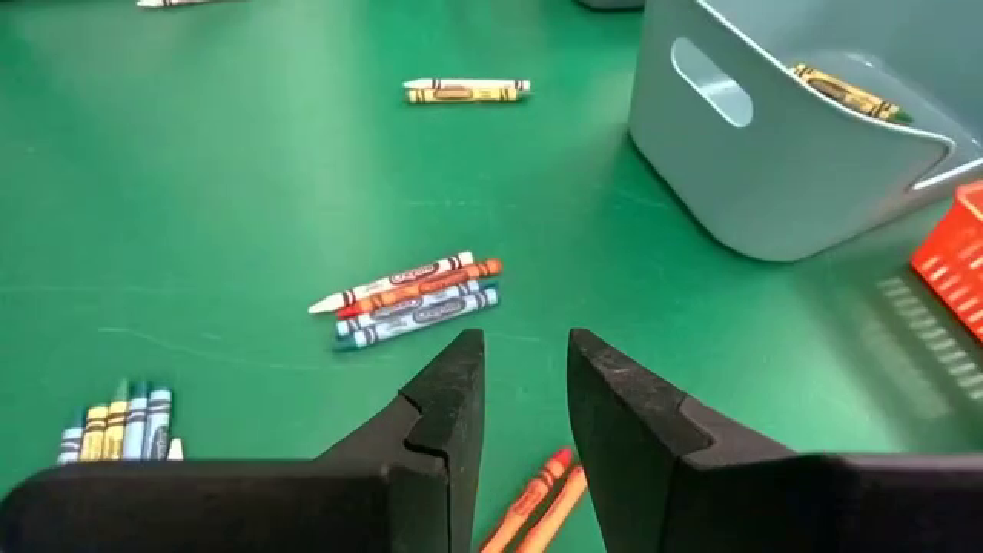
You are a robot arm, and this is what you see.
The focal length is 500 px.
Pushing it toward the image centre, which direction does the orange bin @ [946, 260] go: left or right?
left
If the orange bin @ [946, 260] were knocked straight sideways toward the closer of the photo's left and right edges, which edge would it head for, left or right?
right
